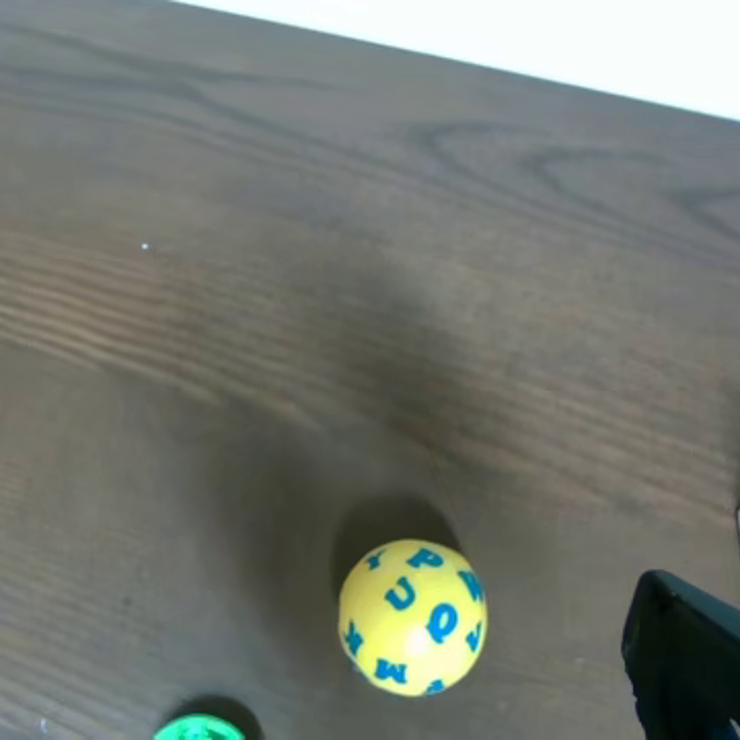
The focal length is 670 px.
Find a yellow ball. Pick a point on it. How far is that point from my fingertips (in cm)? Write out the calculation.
Where the fingertips would meet: at (291, 608), depth ≈ 9.5 cm
Yellow ball: at (410, 595), depth ≈ 27.2 cm
Ahead = object depth − fingertip depth = 27.2 − 9.5 = 17.7 cm
Right of the fingertips ≈ 4.6 cm
Down from the fingertips ≈ 5.7 cm
Straight-line distance = √(ahead² + right² + down²) = √(17.7² + 4.6² + 5.7²) = 19.2 cm
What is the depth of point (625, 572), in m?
0.345
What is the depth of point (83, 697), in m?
0.308
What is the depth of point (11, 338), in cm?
39.9
